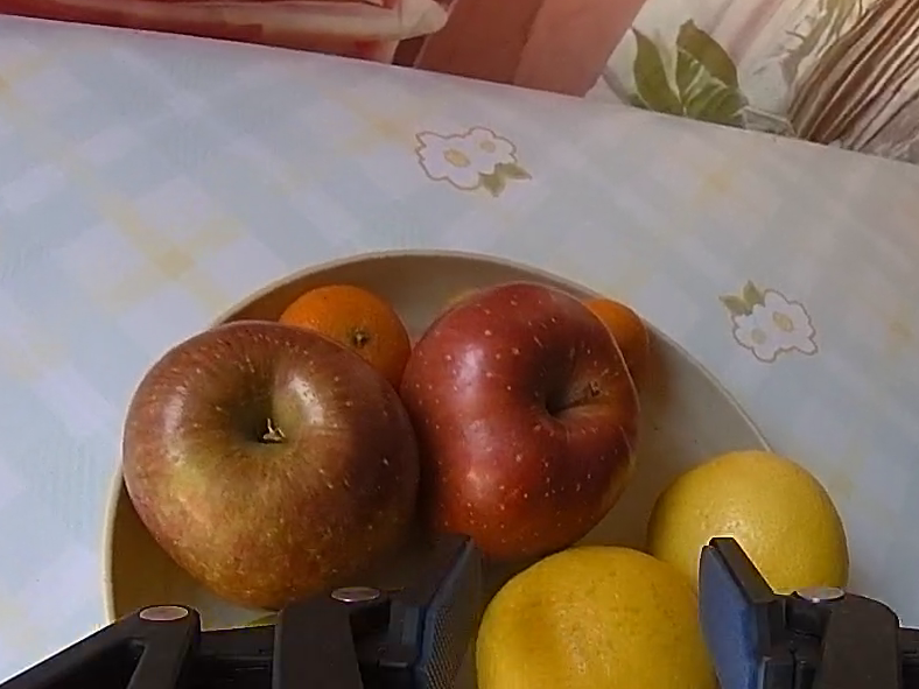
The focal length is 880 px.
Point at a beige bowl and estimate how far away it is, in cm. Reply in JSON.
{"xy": [692, 421], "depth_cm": 27.3}
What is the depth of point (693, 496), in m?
0.22
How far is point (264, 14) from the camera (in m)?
0.40
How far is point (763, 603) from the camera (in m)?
0.11
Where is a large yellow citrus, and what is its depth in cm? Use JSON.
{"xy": [763, 499], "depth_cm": 21.7}
